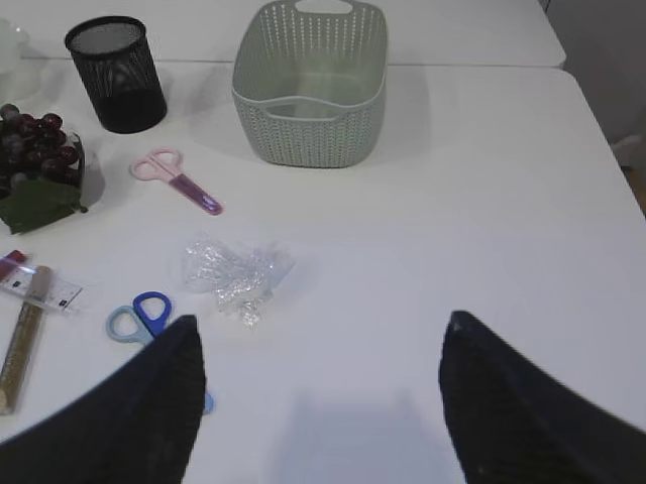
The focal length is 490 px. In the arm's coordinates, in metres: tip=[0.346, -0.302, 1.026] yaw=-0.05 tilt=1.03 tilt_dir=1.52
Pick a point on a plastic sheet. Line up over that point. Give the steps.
Plastic sheet: pixel (234, 273)
Going straight down, the gripper lands at: (313, 482)
Error right in the picture ≈ -0.071 m
Error up in the picture ≈ 0.170 m
Picture right, in the arm's axes = (cos(yaw), sin(yaw)) = (cos(-0.05), sin(-0.05)) = (0.999, -0.050)
Picture up, in the arm's axes = (-sin(yaw), cos(yaw)) = (0.050, 0.999)
Move = error right × picture right + error up × picture up = -0.071 × (0.999, -0.050) + 0.170 × (0.050, 0.999) = (-0.062, 0.173) m
New position = tip + move = (0.346, -0.302) + (-0.062, 0.173) = (0.284, -0.129) m
Distance to move = √((-0.062)² + 0.173²) = 0.184 m
Lined up before the move (within 0.02 m)? 0.184 ≥ 0.02, so no
